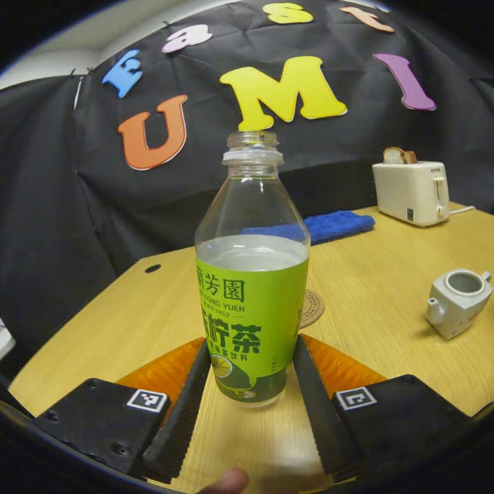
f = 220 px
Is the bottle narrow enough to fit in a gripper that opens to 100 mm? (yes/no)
yes
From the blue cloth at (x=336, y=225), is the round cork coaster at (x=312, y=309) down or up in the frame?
down
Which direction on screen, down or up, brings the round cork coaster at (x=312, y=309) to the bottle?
up
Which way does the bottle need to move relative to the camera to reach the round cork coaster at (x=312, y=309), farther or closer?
farther
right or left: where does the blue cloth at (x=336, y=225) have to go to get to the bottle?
left
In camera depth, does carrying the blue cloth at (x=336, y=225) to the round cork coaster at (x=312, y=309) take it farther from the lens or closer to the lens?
closer
